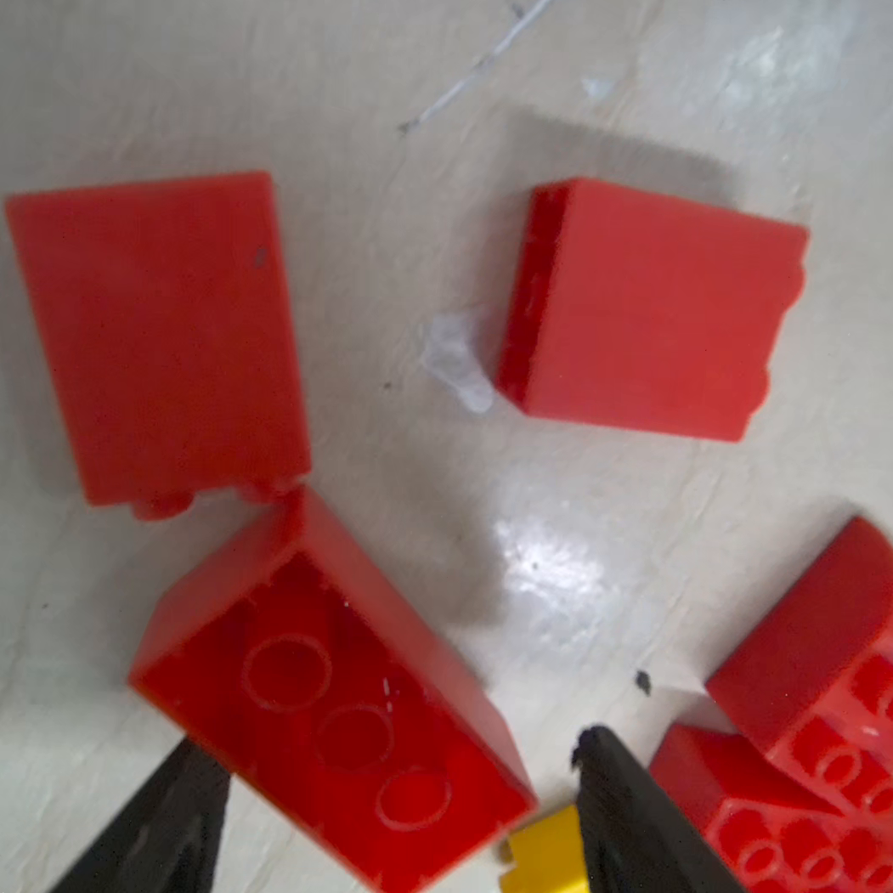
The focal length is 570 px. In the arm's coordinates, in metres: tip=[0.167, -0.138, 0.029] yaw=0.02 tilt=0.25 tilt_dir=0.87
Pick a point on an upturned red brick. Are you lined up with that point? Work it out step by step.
Upturned red brick: at (332, 693)
Spot straight below the gripper: (401, 767)
Gap right in the image ≈ -0.012 m
Gap up in the image ≈ 0.016 m
Image right, in the arm's axes = (cos(yaw), sin(yaw)) = (cos(0.02), sin(0.02)) = (1.000, 0.020)
Image up, in the arm's axes = (-sin(yaw), cos(yaw)) = (-0.020, 1.000)
Move = gap right × image right + gap up × image up = -0.012 × (1.000, 0.020) + 0.016 × (-0.020, 1.000) = (-0.012, 0.016) m
Target = tip + move = (0.167, -0.138) + (-0.012, 0.016) = (0.155, -0.122) m
Distance to move = √((-0.012)² + 0.016²) = 0.02000 m
Lined up (within 0.02 m)? 0.02000 ≥ 0.02, so no
